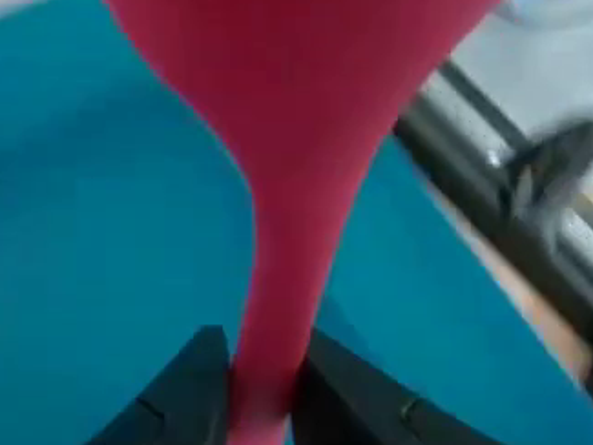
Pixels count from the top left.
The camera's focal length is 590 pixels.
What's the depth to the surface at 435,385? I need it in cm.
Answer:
About 23.1 centimeters.
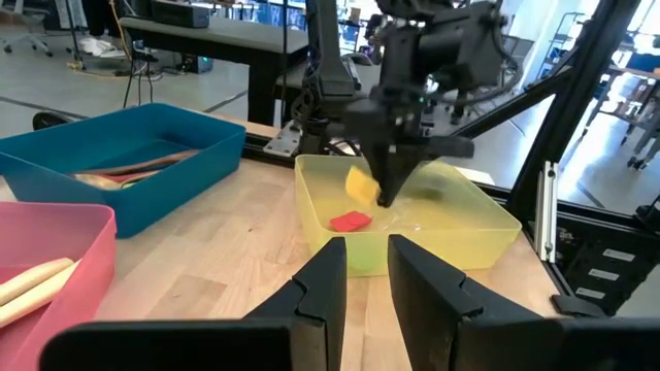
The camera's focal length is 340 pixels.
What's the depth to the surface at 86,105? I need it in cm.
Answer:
About 293.8 centimeters.
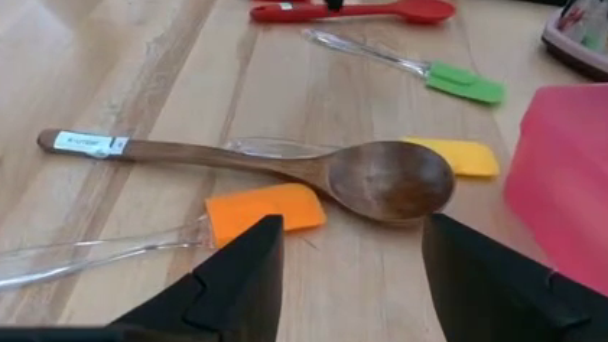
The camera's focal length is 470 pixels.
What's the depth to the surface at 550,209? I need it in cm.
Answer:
About 24.5 centimeters.
